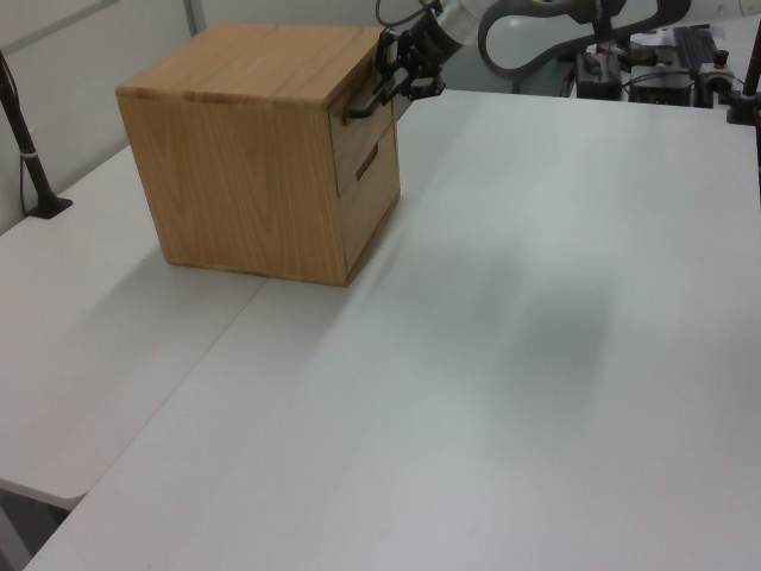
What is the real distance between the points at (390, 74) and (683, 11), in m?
0.457
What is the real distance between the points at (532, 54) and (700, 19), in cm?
20.2
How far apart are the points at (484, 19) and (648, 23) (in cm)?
20.5
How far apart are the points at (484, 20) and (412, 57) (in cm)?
20.0
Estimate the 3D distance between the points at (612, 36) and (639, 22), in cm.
3.3
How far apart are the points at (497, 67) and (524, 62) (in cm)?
3.7
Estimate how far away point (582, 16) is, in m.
0.887
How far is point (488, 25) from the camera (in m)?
0.940
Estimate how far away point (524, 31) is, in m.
0.914
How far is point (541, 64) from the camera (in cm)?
93.8
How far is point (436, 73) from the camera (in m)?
1.135
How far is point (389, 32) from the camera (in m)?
1.131
